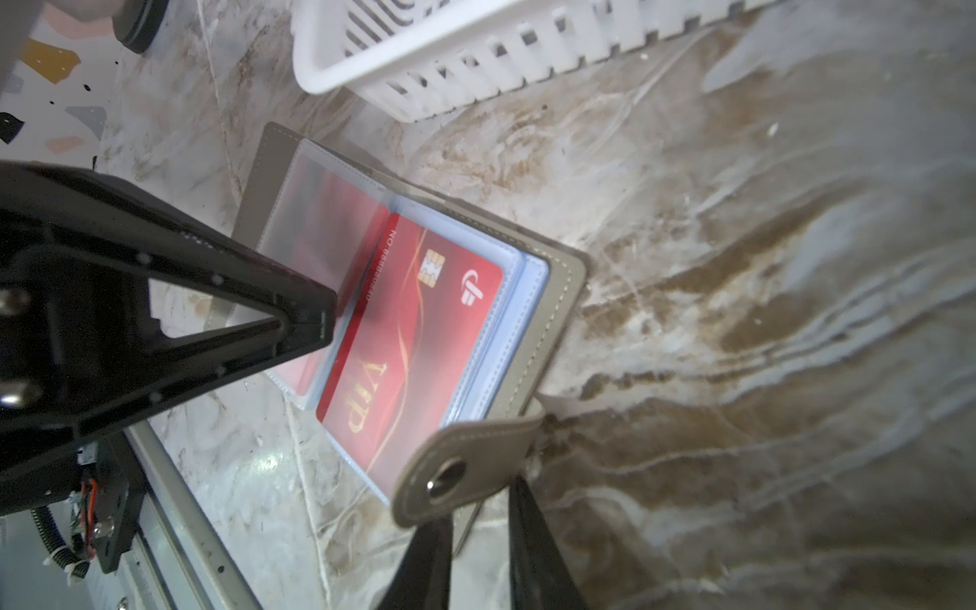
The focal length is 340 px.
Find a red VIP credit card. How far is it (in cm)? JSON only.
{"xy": [432, 284], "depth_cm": 12.0}
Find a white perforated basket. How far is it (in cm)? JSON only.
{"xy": [428, 56], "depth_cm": 9.7}
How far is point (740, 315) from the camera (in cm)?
8.4
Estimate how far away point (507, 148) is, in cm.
12.1
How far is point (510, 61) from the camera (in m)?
0.103
